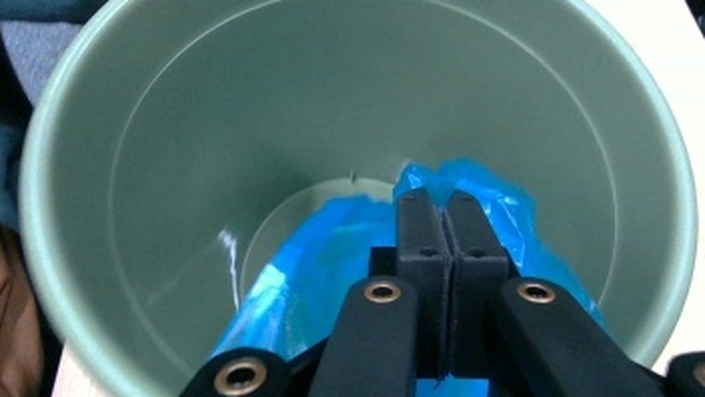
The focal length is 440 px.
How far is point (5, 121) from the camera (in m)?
0.445
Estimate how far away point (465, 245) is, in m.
0.084
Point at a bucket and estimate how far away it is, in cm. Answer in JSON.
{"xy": [259, 83], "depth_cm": 23.0}
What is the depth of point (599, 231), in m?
0.178
